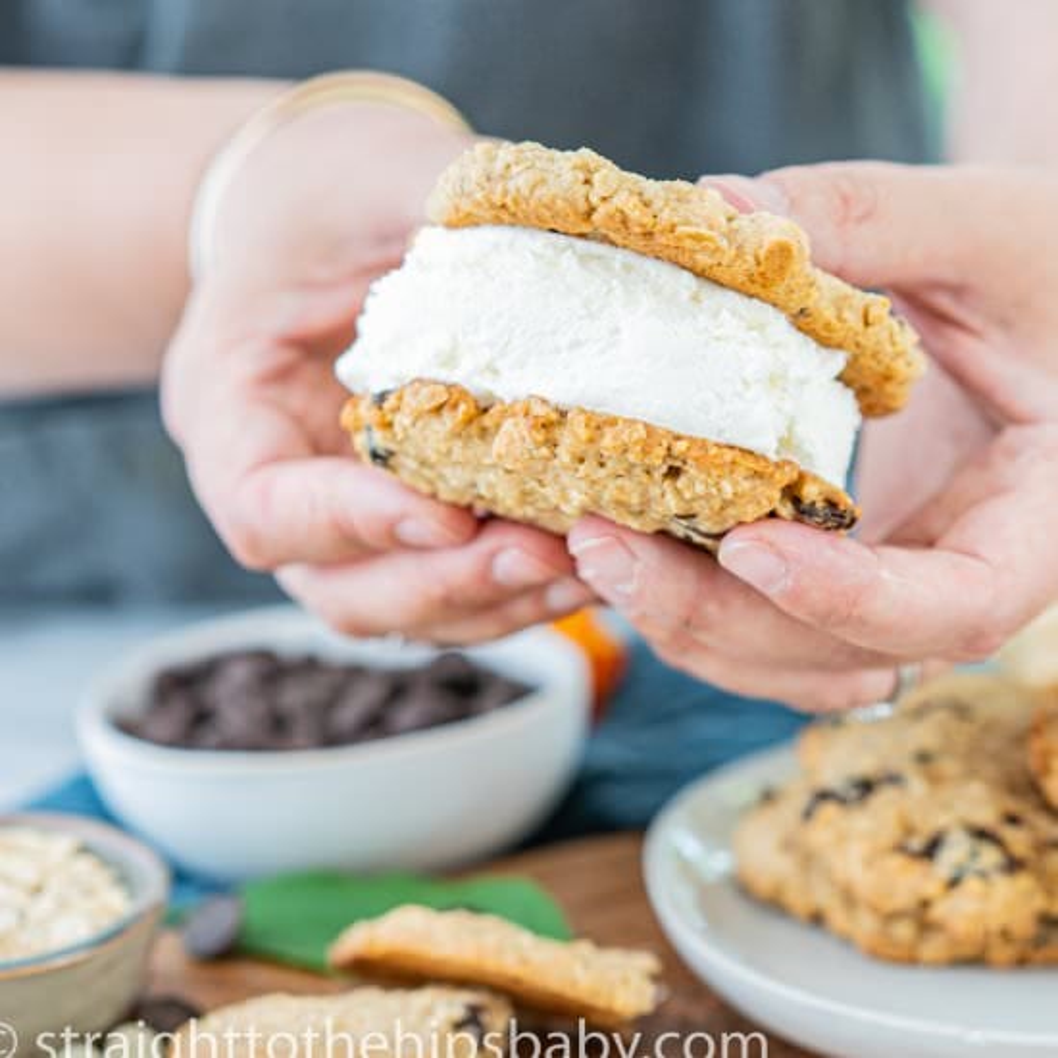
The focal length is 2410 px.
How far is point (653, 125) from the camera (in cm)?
53.1
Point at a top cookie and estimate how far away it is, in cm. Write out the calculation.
Location: (687, 247)
Edges: (464, 154), (918, 347)
Apparent size = sqrt((918 - 464)**2 + (347 - 154)**2) = 493 px
Real size ~ 8.2 cm
Depth = focal length * real size / apparent size = 2410 * 8.2 / 493 = 40.1 cm
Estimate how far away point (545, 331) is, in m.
0.42
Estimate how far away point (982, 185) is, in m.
0.47
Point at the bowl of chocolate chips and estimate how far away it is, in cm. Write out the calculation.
Location: (333, 745)
Edges: (83, 749), (583, 737)
Apparent size = sqrt((583 - 83)**2 + (749 - 737)**2) = 500 px
Real size ~ 12.1 cm
Depth = focal length * real size / apparent size = 2410 * 12.1 / 500 = 58.3 cm
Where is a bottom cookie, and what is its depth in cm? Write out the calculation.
Location: (581, 466)
Edges: (343, 424), (855, 512)
Apparent size = sqrt((855 - 343)**2 + (512 - 424)**2) = 520 px
Real size ~ 9.1 cm
Depth = focal length * real size / apparent size = 2410 * 9.1 / 520 = 42.2 cm
